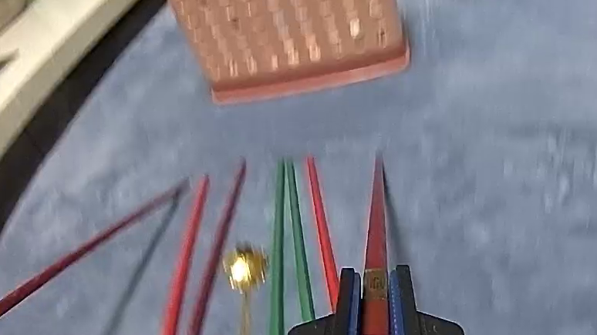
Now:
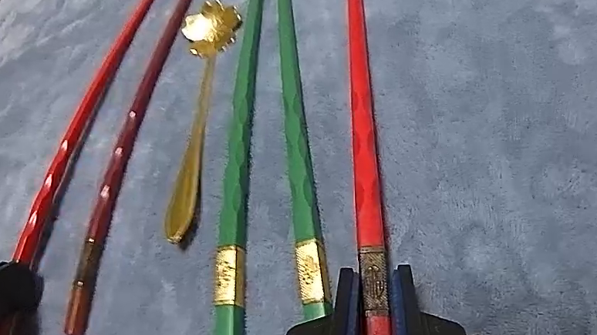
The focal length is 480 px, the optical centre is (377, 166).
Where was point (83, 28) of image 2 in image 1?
[132, 234]
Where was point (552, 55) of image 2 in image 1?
[488, 305]
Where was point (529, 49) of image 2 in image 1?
[472, 301]
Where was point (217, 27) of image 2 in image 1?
[251, 269]
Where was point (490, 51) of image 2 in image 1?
[445, 304]
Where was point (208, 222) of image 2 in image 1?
out of view
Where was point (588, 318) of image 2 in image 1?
out of view
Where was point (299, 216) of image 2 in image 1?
out of view
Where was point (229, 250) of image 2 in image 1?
out of view
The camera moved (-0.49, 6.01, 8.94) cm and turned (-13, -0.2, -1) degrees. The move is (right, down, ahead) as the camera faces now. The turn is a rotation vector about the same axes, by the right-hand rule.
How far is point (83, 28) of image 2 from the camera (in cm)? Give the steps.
Same point in image 1: (132, 234)
Lens distortion: too large to triangulate
Depth by eye ~ 24.9 cm
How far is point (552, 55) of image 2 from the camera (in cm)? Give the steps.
Same point in image 1: (488, 305)
Lens distortion: too large to triangulate
Depth by eye ~ 16.5 cm
